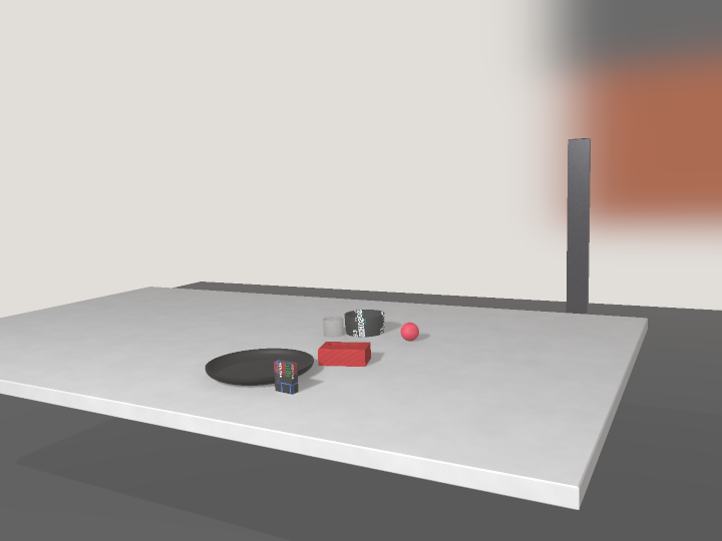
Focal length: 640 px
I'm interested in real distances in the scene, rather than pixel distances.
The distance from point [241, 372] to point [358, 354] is 23.3 cm.
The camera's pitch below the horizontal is 8°.
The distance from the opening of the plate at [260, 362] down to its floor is 1.9 cm.
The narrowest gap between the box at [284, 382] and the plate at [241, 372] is 0.8 cm.
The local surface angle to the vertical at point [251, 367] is 90°.
